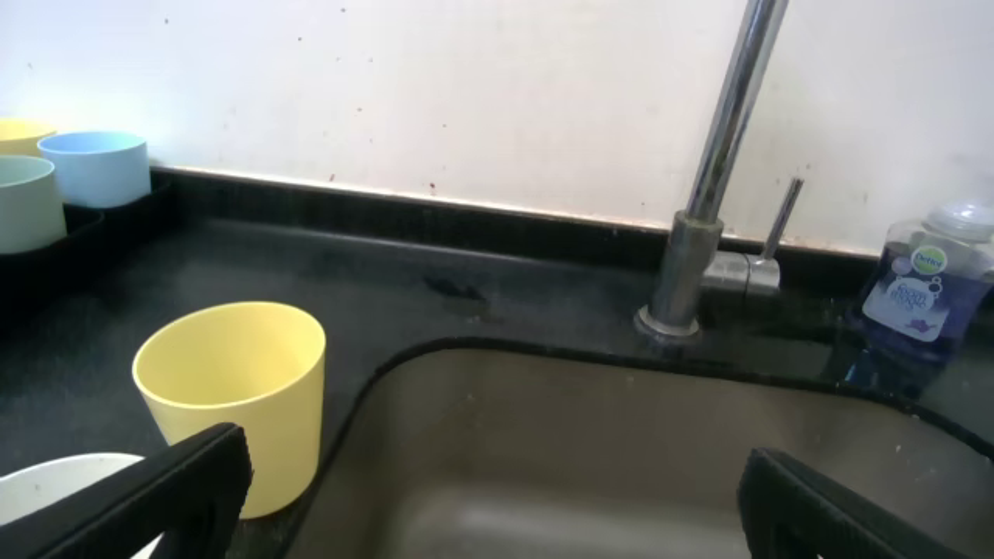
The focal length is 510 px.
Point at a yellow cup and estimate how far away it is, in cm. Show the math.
Position in the image: (229, 365)
Edge pixels: (204, 309), (301, 493)
Span in the image = sqrt((301 - 204)**2 + (493 - 309)**2) = 208 px
True span ~ 10.2 cm
Distance from the camera = focal length * true span / span in the image = 510 * 10.2 / 208 = 25.0 cm
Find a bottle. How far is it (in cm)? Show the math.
Position in the image: (929, 284)
Edge pixels: (894, 355), (966, 202)
Span in the image = sqrt((966 - 894)**2 + (355 - 202)**2) = 169 px
True span ~ 13.1 cm
Distance from the camera = focal length * true span / span in the image = 510 * 13.1 / 169 = 39.5 cm
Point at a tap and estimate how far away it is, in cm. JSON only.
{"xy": [699, 269], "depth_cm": 38.9}
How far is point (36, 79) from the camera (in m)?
0.484
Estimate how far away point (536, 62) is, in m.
0.438
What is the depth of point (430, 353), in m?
0.374
